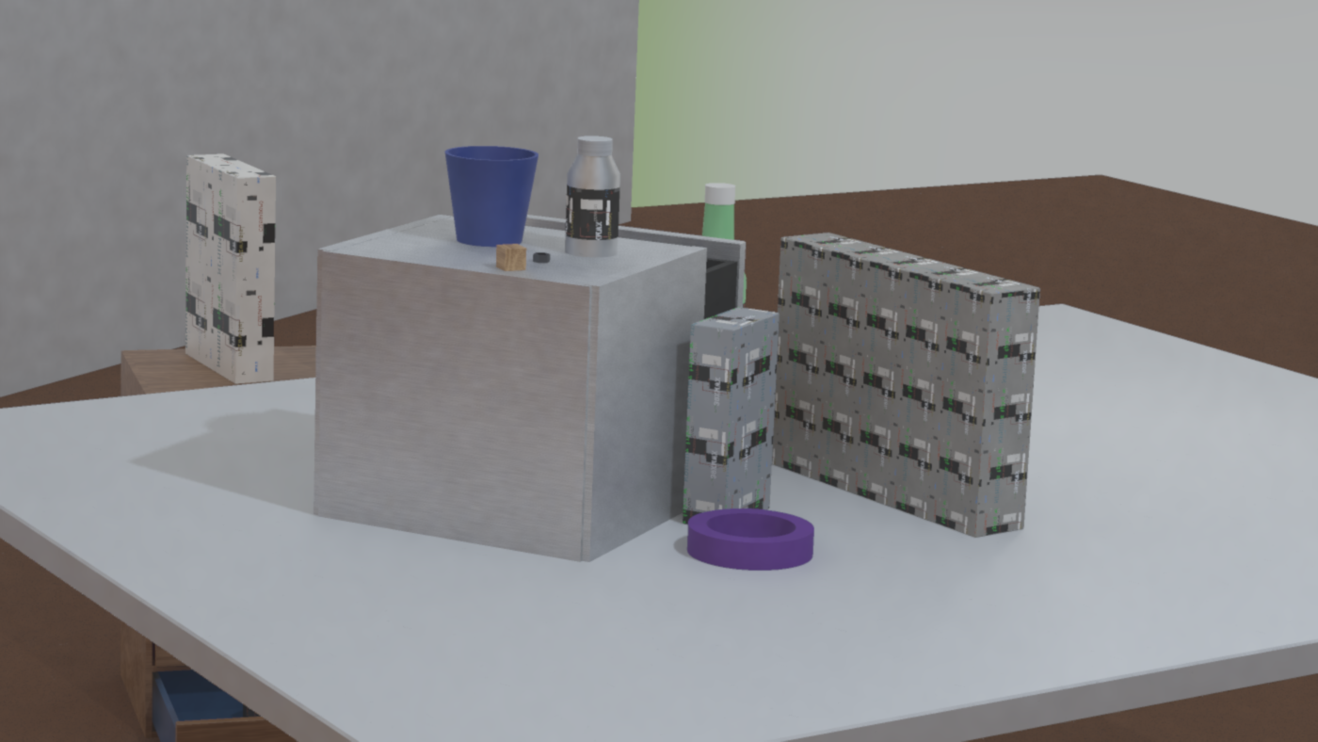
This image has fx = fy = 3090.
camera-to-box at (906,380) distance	9.0 feet.
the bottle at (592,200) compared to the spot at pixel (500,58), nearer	The bottle at (592,200).
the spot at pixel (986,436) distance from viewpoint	8.8 feet.
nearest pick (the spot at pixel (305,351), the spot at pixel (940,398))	The spot at pixel (940,398).
